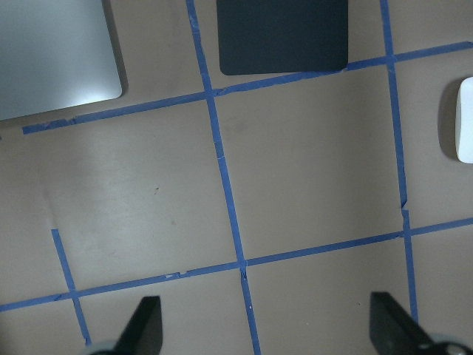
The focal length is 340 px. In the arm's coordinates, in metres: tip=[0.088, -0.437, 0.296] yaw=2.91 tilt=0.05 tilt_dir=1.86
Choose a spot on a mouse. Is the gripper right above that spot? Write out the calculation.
Mouse: pixel (462, 100)
Spot straight below the gripper: (242, 187)
Offset right in the picture ≈ 0.278 m
Offset up in the picture ≈ 0.109 m
Picture right, in the arm's axes = (cos(yaw), sin(yaw)) = (cos(2.91), sin(2.91)) = (-0.973, 0.230)
Picture up, in the arm's axes = (-sin(yaw), cos(yaw)) = (-0.230, -0.973)
Move = offset right × picture right + offset up × picture up = 0.278 × (-0.973, 0.230) + 0.109 × (-0.230, -0.973) = (-0.296, -0.042) m
Goal = tip + move = (0.088, -0.437) + (-0.296, -0.042) = (-0.208, -0.479) m
Distance to move = √((-0.296)² + (-0.042)²) = 0.299 m
Lined up (within 0.02 m)? 0.299 ≥ 0.02, so no
